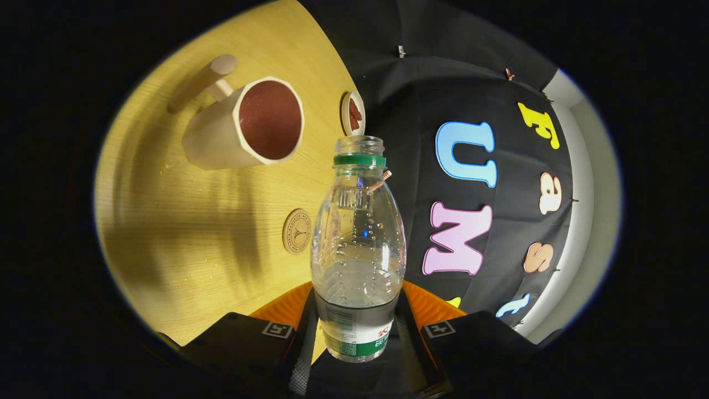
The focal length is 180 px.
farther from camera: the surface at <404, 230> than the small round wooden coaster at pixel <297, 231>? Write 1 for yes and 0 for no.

1

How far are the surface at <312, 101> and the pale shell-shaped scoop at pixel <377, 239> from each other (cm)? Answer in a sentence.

There isn't a pale shell-shaped scoop in this view.

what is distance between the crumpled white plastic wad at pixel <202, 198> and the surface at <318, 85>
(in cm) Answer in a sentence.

I can't see the crumpled white plastic wad here.

